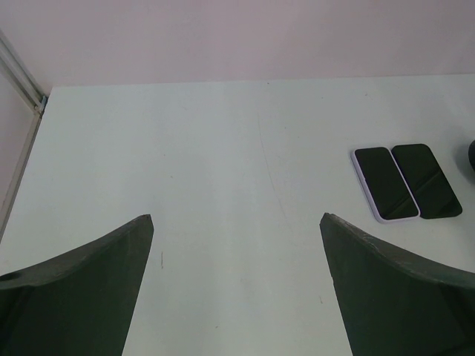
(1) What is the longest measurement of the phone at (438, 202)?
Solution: 14.9 centimetres.
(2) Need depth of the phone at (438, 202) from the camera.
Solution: 49.6 centimetres.
